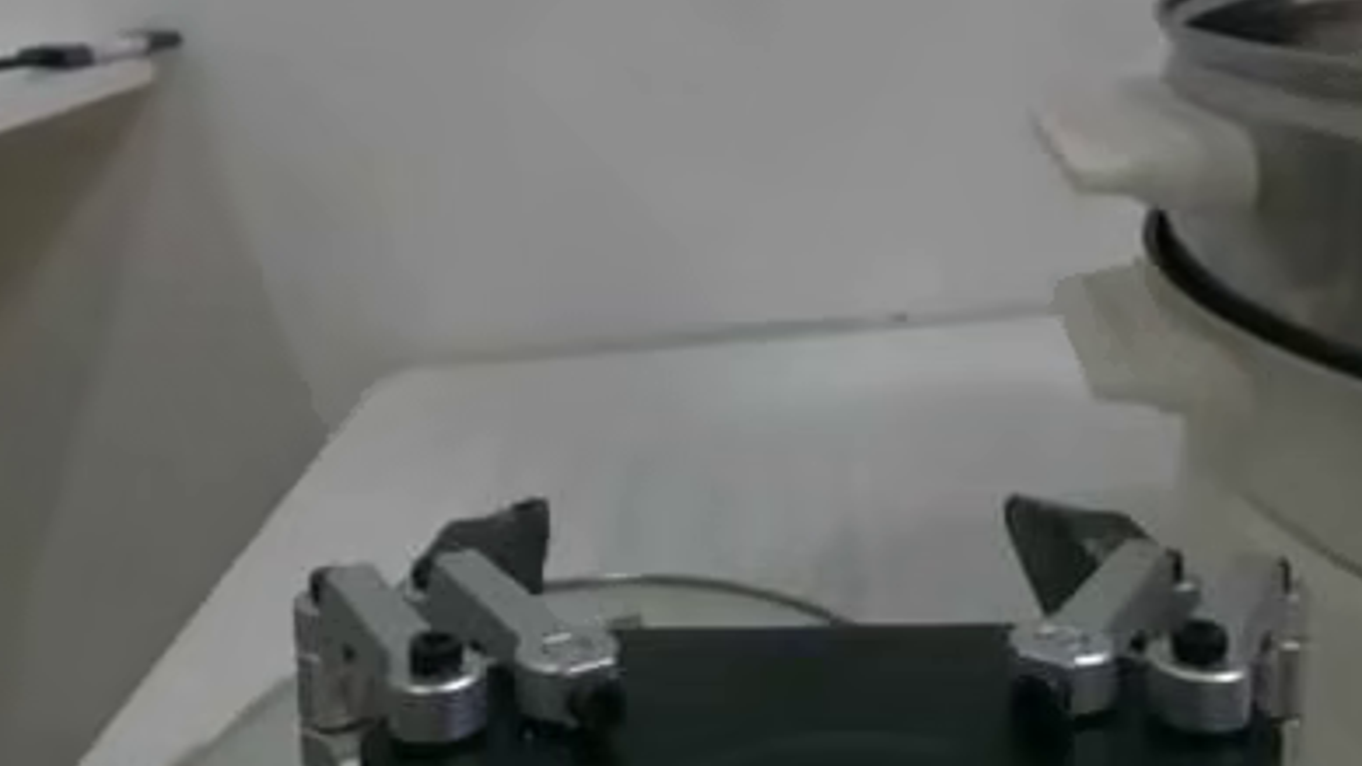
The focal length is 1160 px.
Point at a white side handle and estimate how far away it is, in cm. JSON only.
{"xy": [1143, 145], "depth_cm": 30.5}
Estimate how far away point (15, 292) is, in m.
0.77
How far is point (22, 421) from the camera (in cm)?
79.6
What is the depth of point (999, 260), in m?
0.70
